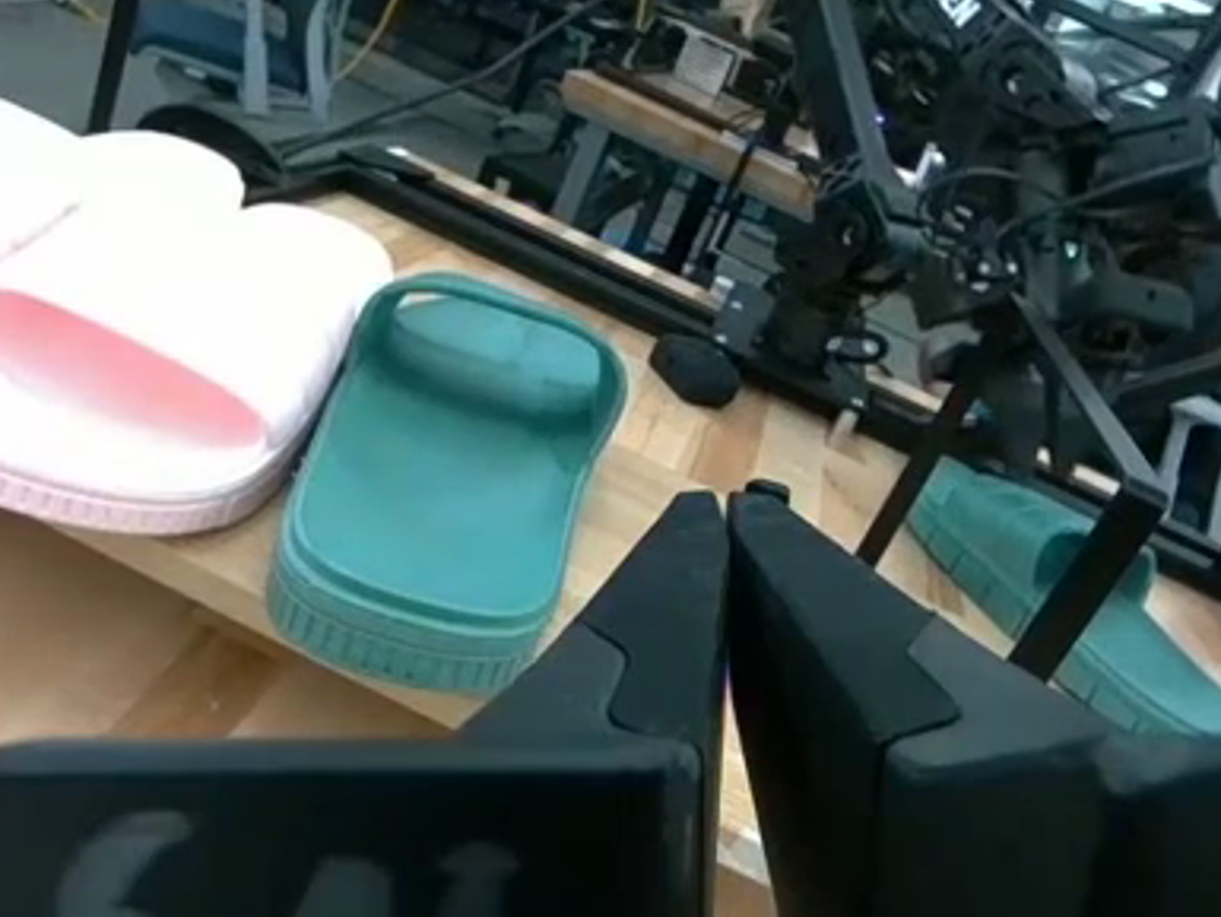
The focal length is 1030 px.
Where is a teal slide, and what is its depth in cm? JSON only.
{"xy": [448, 474], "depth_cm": 31.0}
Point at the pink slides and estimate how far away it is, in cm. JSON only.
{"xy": [11, 283], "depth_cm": 29.6}
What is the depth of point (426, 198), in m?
0.809
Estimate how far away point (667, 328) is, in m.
0.789
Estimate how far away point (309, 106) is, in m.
2.579
